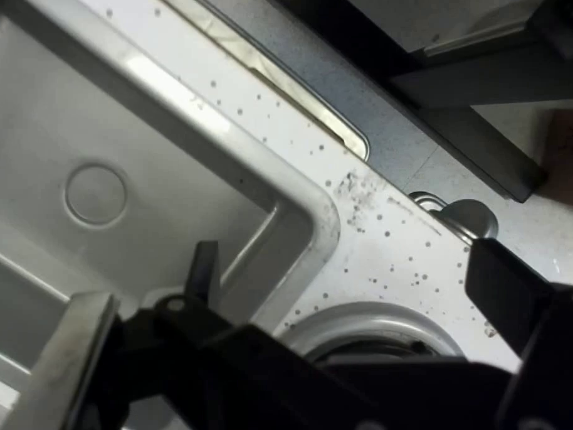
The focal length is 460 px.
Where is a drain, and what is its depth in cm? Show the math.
Location: (94, 189)
Opposite edges: (65, 194), (126, 194)
Span in the image = 126 - 65 = 61 px
Real span ≈ 4.0 cm
Depth = focal length * real span / span in the image = 460 * 4.0 / 61 = 30.2 cm
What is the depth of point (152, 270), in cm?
32.0
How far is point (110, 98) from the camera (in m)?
0.300
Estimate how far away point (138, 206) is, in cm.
31.3
